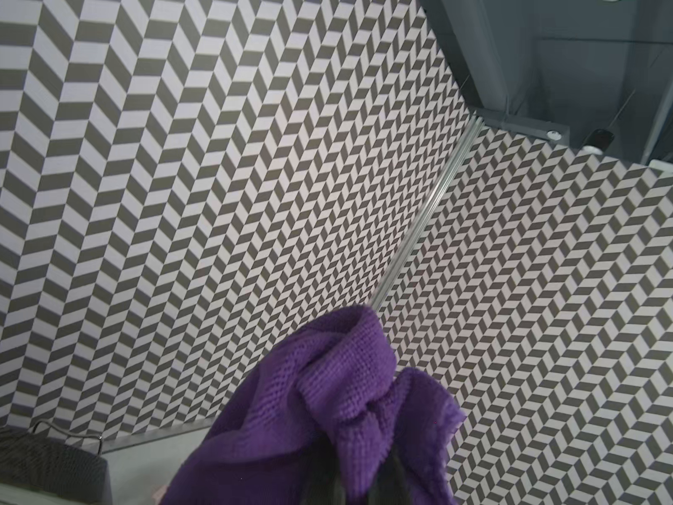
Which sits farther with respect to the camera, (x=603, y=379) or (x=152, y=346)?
(x=603, y=379)

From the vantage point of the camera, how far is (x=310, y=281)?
72.4cm

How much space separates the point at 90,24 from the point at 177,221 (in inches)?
9.15

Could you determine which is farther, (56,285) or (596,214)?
(596,214)

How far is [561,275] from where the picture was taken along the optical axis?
2.194 ft

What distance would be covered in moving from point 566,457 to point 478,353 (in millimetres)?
248

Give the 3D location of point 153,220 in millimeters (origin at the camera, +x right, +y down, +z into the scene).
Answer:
(-280, -45, 420)

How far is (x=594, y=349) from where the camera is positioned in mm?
626

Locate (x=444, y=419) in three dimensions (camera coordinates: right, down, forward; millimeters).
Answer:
(31, 46, 83)

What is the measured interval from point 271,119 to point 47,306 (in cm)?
41.7

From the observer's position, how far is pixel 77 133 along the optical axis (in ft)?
1.07

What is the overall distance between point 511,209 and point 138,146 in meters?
0.80

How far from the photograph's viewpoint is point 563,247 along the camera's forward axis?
67.3 centimetres

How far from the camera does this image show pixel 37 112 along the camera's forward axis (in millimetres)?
298

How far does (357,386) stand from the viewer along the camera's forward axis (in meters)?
0.08

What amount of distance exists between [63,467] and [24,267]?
0.782ft

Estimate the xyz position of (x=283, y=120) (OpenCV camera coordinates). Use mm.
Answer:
(-88, -204, 471)

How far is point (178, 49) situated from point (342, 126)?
11.47 inches

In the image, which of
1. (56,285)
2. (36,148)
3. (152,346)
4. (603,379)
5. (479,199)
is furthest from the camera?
(479,199)

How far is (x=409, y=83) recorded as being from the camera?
601mm

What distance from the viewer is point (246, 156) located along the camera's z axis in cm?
46.1

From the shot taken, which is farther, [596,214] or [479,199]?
[479,199]

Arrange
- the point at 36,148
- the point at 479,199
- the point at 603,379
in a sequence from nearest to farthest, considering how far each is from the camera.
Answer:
the point at 36,148
the point at 603,379
the point at 479,199
